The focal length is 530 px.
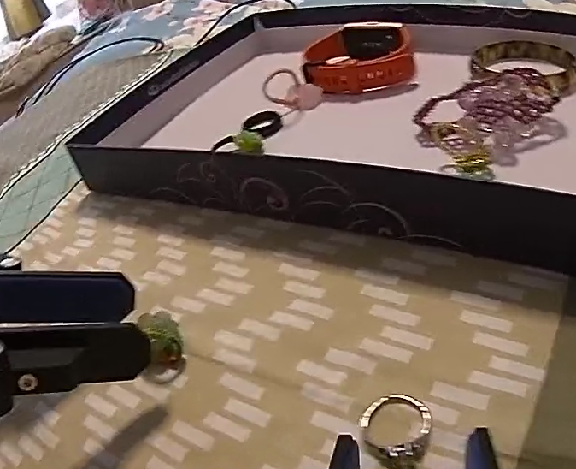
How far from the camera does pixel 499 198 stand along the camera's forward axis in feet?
0.488

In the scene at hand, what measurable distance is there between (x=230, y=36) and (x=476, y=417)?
32.6 centimetres

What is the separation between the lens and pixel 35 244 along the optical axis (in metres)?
0.270

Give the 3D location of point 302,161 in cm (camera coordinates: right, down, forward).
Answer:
(0.4, -2.6, 18.5)

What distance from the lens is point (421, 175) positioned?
0.160 m

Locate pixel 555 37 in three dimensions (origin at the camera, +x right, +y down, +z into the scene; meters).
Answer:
(0.149, -0.123, 0.267)

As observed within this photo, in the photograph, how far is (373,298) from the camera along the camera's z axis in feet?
0.554

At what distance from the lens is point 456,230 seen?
167 millimetres

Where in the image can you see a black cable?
(159, 43)

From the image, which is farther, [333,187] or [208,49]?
[208,49]

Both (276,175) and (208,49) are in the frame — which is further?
(208,49)

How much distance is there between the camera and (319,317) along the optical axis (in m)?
0.169

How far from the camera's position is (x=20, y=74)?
77.93 inches

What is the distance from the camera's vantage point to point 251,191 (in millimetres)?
212

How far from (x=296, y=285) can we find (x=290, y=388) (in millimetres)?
43

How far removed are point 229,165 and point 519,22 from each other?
0.653ft

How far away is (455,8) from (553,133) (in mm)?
129

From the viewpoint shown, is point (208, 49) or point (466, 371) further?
point (208, 49)

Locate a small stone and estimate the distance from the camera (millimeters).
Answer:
[400, 424], 130 millimeters
